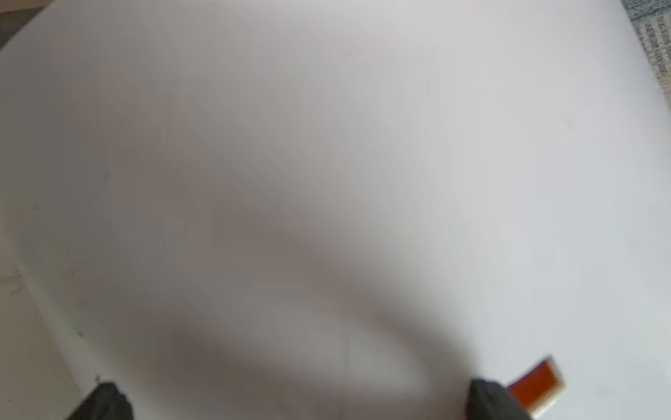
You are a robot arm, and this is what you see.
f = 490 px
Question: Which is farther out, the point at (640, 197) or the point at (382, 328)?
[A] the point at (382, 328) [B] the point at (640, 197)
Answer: [B]

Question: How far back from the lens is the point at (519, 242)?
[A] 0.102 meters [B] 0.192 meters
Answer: [A]

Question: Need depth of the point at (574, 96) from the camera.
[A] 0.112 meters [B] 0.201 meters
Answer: [A]

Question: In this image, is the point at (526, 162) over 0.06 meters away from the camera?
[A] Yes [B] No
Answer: [A]

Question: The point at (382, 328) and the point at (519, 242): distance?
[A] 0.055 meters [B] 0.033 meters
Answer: [B]

